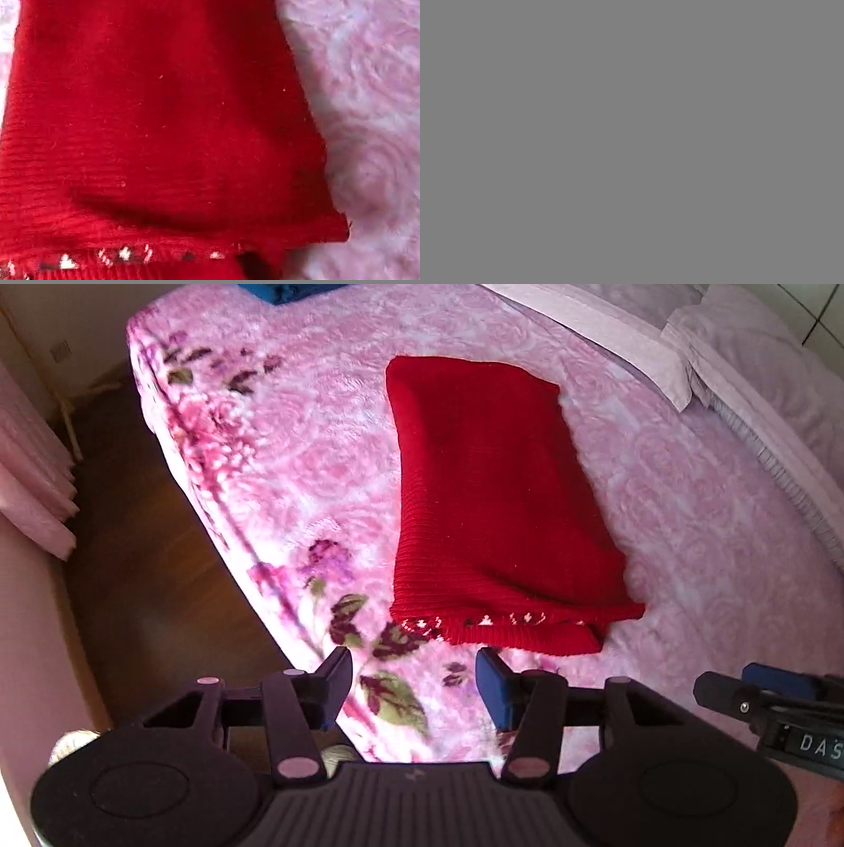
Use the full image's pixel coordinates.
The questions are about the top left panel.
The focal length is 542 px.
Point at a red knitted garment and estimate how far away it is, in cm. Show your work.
Location: (154, 111)
Edge pixels: (6, 96), (313, 118)
Size in the image = √((313 - 6)² + (118 - 96)²) = 308 px
Real size ≈ 26.4 cm
Depth = focal length · real size / size in the image = 542 · 26.4 / 308 = 46.5 cm
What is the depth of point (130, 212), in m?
0.40
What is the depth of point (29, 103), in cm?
45.3
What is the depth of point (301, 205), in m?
0.38
